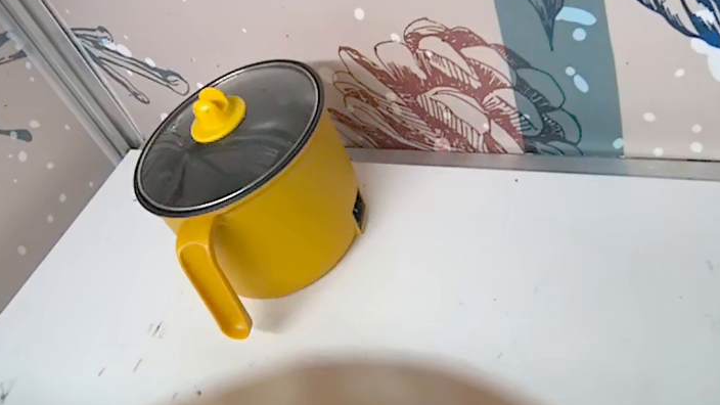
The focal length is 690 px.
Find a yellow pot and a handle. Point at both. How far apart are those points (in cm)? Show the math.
Yellow pot: at (242, 165), depth ≈ 52.6 cm
Handle: at (195, 233), depth ≈ 50.9 cm
Gap across the image ≈ 5.9 cm
Depth gap = 52.6 - 50.9 = 1.7 cm
Straight-line distance = √(gap across the image² + depth gap²) = √(5.9² + 1.7²) = 6.1 cm
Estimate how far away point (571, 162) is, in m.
0.597
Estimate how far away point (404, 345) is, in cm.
52.3
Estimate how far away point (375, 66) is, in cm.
64.2
